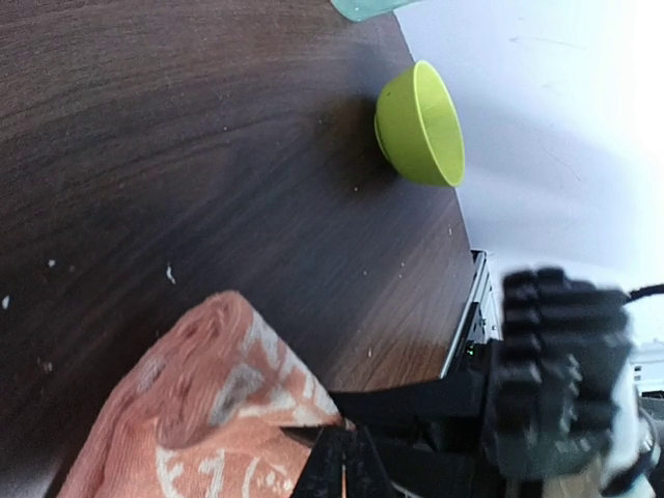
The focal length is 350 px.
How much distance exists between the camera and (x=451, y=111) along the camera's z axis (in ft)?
1.00

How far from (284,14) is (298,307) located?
19.5 centimetres

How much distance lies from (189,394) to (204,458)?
0.04 metres

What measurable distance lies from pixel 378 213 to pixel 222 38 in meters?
0.17

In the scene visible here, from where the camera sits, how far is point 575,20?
1.005 ft

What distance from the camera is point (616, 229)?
42.0 cm

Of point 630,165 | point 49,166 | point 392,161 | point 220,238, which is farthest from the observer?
point 630,165

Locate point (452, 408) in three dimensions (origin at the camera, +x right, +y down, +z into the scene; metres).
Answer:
(0.041, 0.054, 0.114)

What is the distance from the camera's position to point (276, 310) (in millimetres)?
177

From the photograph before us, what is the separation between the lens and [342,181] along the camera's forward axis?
0.23 meters

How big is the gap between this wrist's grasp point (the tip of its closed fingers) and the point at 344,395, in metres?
0.04

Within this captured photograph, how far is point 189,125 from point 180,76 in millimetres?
25

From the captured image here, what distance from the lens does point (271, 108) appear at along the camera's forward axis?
183mm

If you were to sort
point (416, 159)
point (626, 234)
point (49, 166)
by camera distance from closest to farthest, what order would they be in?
1. point (49, 166)
2. point (416, 159)
3. point (626, 234)

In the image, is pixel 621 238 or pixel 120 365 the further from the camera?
pixel 621 238

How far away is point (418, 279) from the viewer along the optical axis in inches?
12.71

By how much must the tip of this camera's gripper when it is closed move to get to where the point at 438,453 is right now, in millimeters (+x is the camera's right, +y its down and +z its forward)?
(32, 13, 9)

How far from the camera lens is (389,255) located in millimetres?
280

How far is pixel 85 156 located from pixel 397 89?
0.22 metres

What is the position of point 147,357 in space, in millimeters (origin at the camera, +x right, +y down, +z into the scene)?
(-69, 35, 108)

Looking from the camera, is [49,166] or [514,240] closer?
[49,166]

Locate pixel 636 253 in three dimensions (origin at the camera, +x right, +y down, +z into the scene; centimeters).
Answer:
(47.3, -0.9, 42.0)

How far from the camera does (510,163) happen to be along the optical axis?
45.3 cm

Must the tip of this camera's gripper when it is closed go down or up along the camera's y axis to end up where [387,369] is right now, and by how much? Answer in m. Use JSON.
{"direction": "down", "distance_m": 0.034}

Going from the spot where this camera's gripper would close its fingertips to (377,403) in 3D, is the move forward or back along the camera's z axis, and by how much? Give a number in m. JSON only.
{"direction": "forward", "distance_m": 0.033}

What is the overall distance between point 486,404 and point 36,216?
0.17 meters

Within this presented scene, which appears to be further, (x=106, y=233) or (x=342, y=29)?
(x=342, y=29)
